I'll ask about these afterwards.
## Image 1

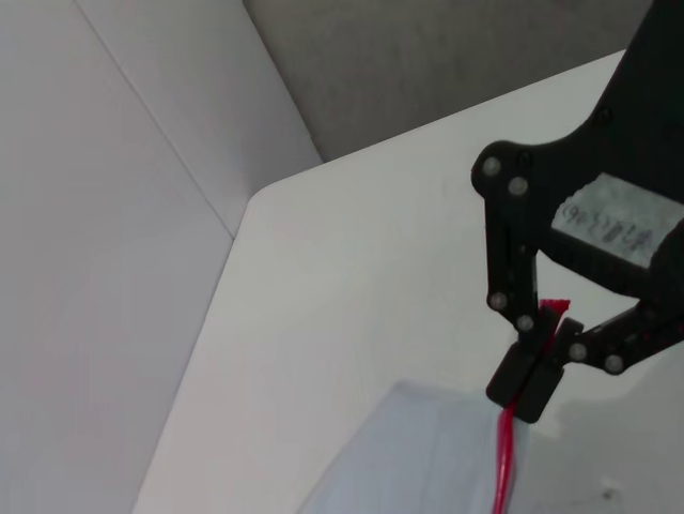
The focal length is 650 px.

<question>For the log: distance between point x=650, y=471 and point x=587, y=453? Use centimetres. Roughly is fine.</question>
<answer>3 cm.</answer>
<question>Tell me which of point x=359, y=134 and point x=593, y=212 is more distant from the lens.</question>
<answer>Point x=359, y=134.</answer>
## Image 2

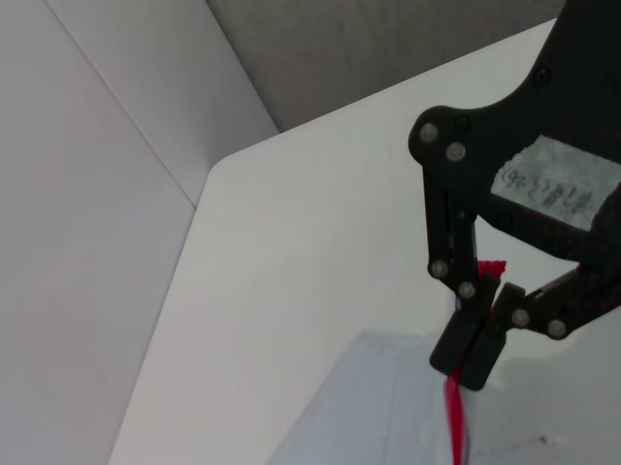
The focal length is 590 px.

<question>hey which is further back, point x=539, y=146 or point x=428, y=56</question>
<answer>Point x=428, y=56.</answer>
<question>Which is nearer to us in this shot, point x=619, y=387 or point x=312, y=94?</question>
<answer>Point x=619, y=387.</answer>
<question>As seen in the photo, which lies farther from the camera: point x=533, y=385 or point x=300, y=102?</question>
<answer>Point x=300, y=102.</answer>
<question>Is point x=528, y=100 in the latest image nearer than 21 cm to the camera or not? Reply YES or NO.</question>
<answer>YES.</answer>
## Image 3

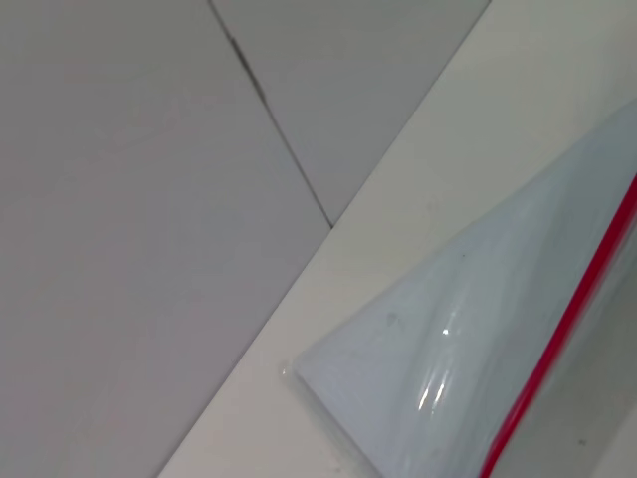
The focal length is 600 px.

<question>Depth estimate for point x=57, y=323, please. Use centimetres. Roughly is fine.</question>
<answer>30 cm.</answer>
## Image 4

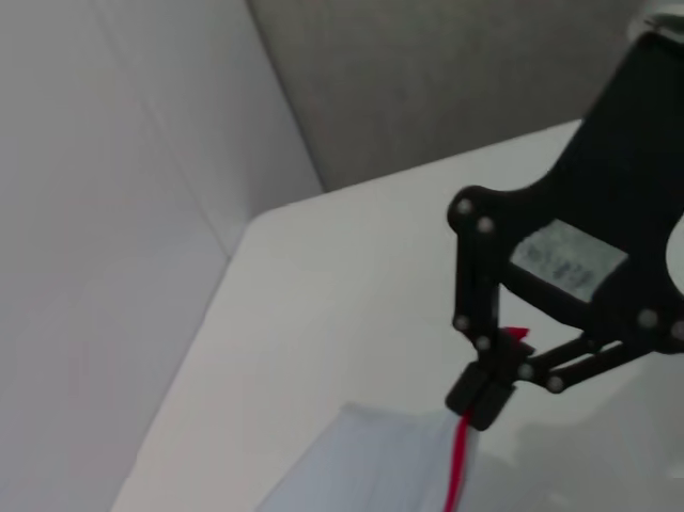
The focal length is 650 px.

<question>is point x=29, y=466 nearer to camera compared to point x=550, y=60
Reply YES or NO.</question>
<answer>YES.</answer>
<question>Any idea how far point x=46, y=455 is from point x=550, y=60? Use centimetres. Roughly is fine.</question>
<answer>46 cm.</answer>
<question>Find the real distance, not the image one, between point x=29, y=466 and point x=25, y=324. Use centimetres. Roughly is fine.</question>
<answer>6 cm.</answer>
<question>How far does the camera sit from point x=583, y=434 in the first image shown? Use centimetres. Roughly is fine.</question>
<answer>29 cm.</answer>
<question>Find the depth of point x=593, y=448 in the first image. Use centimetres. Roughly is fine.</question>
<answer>28 cm.</answer>
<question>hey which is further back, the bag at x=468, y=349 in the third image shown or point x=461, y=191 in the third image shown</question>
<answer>Point x=461, y=191 in the third image shown.</answer>
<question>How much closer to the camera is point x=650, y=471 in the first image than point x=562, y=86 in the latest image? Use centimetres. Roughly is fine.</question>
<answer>29 cm.</answer>
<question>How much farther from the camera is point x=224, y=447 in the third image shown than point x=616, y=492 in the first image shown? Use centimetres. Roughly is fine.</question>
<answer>15 cm.</answer>
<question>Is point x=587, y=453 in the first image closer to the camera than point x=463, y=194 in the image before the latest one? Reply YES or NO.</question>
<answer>YES.</answer>
